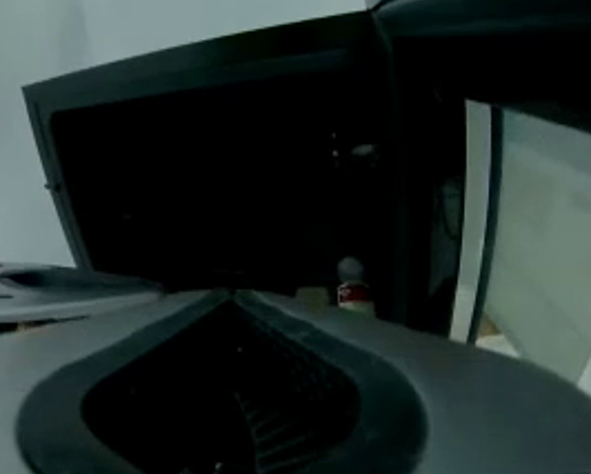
How far away from the viewer does the spot at pixel column 487, row 5 sit?

roughly 87 millimetres

Give me the range from the camera to the spot at pixel column 1, row 25.

roughly 408 millimetres

Is the spot at pixel column 458, row 241 further away from the camera than the spot at pixel column 349, row 268?

nope

Checking: how far is the spot at pixel column 461, row 250 from my camera right now?

roughly 167 millimetres

Is the spot at pixel column 441, row 30 more remote from the camera than the spot at pixel column 125, row 54?

nope

